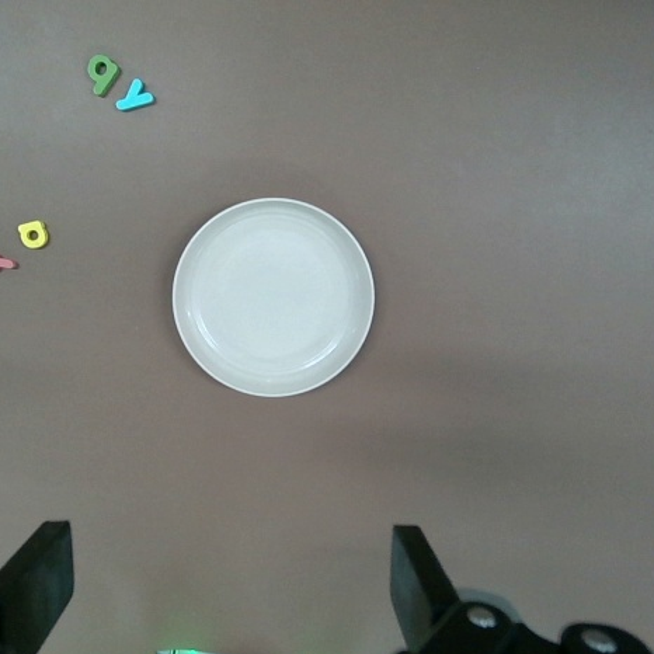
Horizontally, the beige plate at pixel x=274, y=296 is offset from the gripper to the right.
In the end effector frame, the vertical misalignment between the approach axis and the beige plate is two inches up.
